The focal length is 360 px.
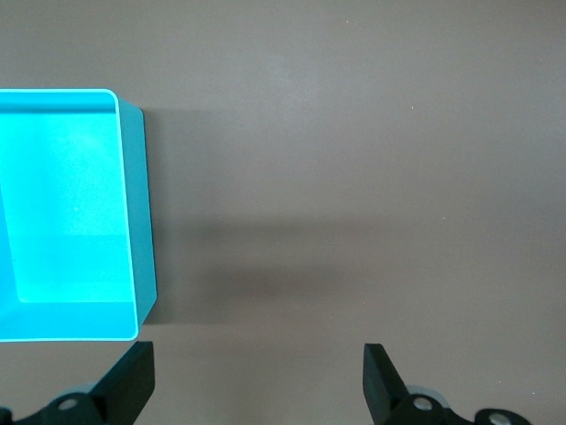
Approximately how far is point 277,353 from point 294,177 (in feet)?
0.962

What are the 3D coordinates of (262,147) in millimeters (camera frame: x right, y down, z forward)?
(-31, -95, 527)

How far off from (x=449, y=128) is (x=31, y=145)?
621 millimetres

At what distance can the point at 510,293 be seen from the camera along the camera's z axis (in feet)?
1.878

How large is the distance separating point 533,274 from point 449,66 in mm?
356

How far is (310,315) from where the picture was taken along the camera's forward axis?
22.69 inches

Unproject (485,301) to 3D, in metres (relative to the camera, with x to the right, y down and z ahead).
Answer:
(0.332, 0.146, 0.575)

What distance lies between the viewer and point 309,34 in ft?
1.638

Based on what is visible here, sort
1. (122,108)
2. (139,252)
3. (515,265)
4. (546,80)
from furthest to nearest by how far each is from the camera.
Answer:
(515,265) > (546,80) > (139,252) > (122,108)

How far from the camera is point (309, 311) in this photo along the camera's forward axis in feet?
1.887

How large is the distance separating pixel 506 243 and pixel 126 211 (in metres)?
0.563

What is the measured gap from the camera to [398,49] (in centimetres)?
50.4

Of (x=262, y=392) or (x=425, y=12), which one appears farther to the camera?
(x=262, y=392)

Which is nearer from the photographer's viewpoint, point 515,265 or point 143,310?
point 143,310

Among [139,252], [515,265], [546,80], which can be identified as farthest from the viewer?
[515,265]

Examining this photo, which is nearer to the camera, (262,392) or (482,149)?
(482,149)

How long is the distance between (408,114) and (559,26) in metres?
0.238

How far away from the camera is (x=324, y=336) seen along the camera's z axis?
0.583 m

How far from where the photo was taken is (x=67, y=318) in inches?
20.63

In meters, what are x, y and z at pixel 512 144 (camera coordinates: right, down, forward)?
(0.345, -0.102, 0.529)

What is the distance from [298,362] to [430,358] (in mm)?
224

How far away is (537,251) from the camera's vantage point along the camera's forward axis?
56.0cm

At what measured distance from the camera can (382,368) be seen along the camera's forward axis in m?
0.125
